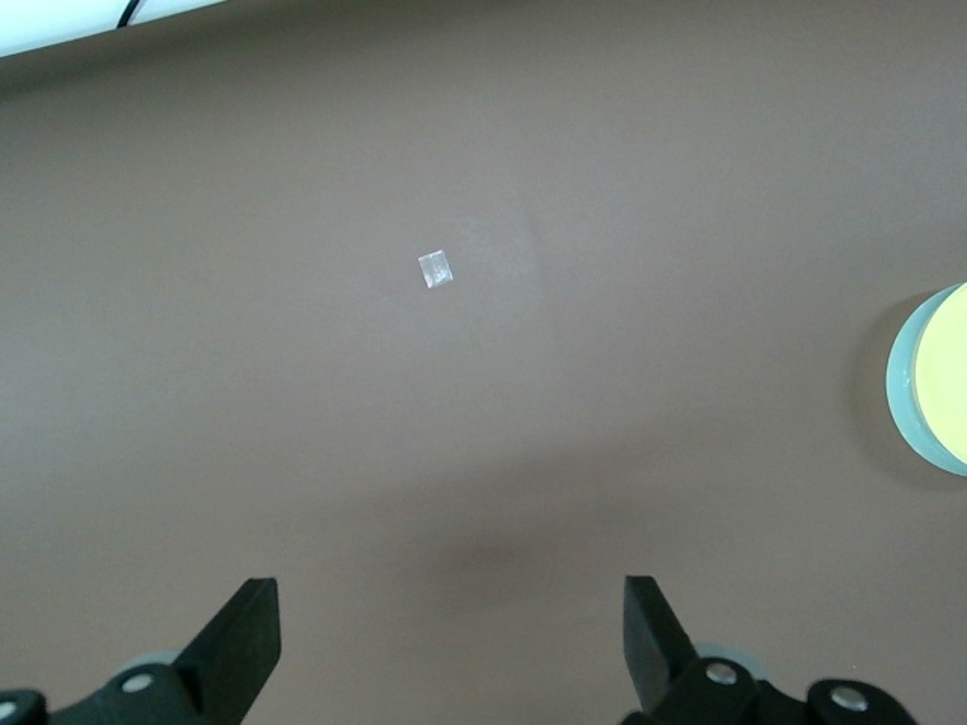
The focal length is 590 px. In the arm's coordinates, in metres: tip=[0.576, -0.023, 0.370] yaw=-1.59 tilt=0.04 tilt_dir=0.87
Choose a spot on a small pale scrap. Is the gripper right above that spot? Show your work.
Small pale scrap: at (438, 275)
Where the gripper would land: (491, 411)
Error right in the image ≈ -0.045 m
Error up in the image ≈ 0.125 m
Image right, in the arm's axes = (cos(yaw), sin(yaw)) = (cos(-1.59), sin(-1.59)) = (-0.019, -1.000)
Image up, in the arm's axes = (-sin(yaw), cos(yaw)) = (1.000, -0.019)
Move = error right * image right + error up * image up = -0.045 * (-0.019, -1.000) + 0.125 * (1.000, -0.019) = (0.126, 0.043) m
Target = tip + move = (0.576, -0.023) + (0.126, 0.043) = (0.702, 0.020) m
Distance to move = sqrt(0.126^2 + 0.043^2) = 0.133 m
Lined up (within 0.02 m)? 0.133 >= 0.02, so no
